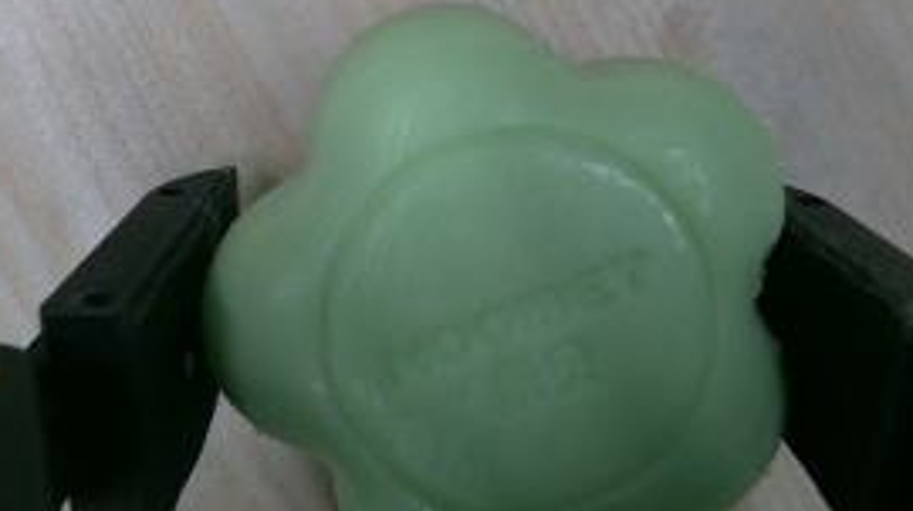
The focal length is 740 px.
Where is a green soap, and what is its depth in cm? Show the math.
Location: (488, 333)
Edge pixels: (211, 287), (755, 287)
Span in pixels = 755 - 211 = 544 px
Physical span ≈ 5.0 cm
Depth = focal length × physical span / span in pixels = 740 × 5.0 / 544 = 6.8 cm
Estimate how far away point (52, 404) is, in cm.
6.3
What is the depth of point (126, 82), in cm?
10.4
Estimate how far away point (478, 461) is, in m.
0.063
